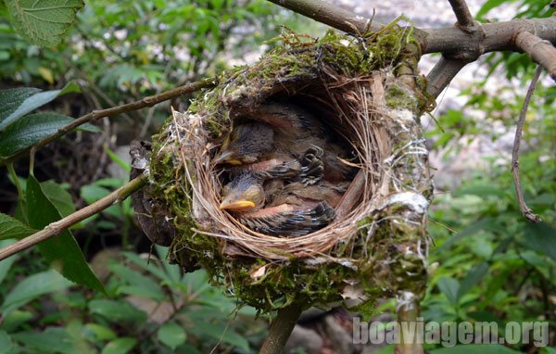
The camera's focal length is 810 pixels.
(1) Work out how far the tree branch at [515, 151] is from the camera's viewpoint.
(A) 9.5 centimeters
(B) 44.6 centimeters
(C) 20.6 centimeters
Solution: B
